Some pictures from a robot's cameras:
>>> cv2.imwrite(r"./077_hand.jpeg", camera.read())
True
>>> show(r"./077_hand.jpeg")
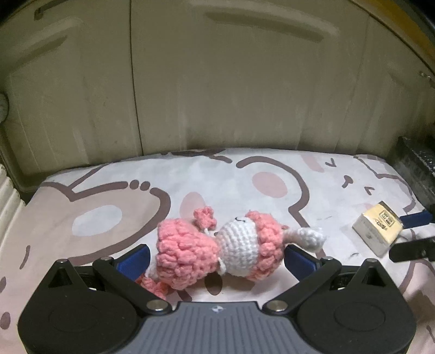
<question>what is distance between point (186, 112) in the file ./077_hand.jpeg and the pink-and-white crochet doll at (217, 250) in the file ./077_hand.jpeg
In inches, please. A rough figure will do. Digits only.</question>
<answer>8</answer>
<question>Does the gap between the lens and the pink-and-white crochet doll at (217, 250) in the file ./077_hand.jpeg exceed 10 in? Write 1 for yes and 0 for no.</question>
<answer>0</answer>
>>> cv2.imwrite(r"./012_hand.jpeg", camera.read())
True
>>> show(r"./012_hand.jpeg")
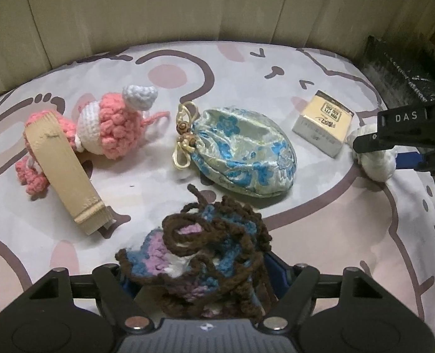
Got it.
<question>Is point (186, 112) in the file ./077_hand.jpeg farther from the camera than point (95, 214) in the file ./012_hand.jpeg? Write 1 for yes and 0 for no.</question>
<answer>1</answer>
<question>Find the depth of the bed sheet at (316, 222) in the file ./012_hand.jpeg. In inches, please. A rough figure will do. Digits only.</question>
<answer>7</answer>
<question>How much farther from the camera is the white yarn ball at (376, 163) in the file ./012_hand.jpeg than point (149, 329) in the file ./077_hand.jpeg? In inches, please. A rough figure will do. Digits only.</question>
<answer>6</answer>
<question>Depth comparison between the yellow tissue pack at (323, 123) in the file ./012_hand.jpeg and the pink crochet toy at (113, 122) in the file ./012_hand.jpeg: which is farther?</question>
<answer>yellow tissue pack</answer>
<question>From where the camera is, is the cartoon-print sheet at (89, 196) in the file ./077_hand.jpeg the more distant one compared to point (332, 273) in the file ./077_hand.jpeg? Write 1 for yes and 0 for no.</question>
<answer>1</answer>
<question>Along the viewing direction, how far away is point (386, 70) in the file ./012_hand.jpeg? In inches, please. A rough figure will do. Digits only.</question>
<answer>12</answer>
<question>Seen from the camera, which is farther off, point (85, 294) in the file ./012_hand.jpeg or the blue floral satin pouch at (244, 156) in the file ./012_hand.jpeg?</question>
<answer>blue floral satin pouch at (244, 156) in the file ./012_hand.jpeg</answer>
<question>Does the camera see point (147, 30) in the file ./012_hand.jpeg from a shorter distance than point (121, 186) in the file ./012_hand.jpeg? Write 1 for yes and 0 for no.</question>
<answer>0</answer>
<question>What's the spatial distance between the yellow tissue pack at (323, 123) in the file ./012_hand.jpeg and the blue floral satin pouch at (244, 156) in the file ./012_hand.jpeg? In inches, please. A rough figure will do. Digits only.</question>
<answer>4</answer>
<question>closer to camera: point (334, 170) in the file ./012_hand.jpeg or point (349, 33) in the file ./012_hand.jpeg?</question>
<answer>point (334, 170) in the file ./012_hand.jpeg</answer>
